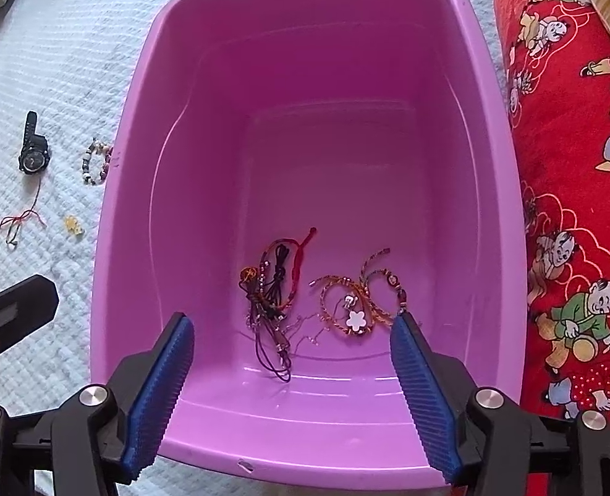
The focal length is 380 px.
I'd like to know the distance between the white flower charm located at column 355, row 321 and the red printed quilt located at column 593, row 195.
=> approx. 24.1 centimetres
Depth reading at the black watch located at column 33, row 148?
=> approx. 47.8 centimetres
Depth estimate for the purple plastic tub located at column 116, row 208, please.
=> approx. 23.2 centimetres
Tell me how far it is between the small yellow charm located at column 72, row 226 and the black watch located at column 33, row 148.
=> approx. 16.8 centimetres
